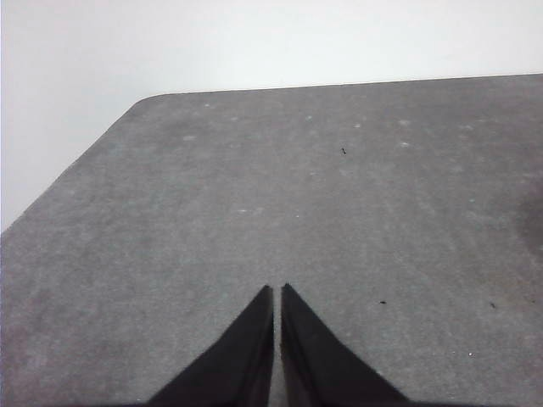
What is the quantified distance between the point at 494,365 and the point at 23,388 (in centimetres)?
27.7

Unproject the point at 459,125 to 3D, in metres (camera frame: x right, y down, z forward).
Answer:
(0.240, -0.105, 0.513)

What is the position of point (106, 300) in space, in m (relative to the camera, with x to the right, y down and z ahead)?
(-0.126, 0.071, 0.285)

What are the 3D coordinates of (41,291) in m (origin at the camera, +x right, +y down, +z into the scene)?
(-0.180, 0.067, 0.296)

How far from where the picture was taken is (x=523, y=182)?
0.387 m

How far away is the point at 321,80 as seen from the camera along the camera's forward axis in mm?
685

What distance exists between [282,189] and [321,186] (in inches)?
1.59

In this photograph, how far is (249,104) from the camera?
0.640m

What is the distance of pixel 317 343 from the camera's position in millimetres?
85

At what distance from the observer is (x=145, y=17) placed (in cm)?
63.8

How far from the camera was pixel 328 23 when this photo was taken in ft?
2.089

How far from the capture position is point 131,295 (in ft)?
0.943

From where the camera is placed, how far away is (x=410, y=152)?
1.496 feet

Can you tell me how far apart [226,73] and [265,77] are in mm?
68

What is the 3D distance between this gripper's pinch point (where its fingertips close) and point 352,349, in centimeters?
13.8

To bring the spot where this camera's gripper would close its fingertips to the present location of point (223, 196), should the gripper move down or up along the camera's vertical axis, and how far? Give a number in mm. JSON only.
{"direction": "up", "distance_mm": 38}

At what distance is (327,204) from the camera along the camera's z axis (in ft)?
1.226

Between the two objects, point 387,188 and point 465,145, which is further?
point 465,145

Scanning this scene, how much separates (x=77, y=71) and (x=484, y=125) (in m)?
0.660

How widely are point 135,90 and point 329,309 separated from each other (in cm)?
59.3

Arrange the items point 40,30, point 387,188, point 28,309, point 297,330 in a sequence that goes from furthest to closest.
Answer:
1. point 40,30
2. point 387,188
3. point 28,309
4. point 297,330

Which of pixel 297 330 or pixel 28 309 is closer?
pixel 297 330

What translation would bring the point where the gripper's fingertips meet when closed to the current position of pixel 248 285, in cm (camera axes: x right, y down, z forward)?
(-2.3, 3.2, 16.6)

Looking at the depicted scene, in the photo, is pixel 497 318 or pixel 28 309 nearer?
pixel 497 318

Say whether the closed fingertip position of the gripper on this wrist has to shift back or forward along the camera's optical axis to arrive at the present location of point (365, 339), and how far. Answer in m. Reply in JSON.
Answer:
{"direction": "forward", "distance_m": 0.121}

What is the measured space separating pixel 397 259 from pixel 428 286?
0.108 feet

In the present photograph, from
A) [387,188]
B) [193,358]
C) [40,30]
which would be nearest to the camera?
[193,358]
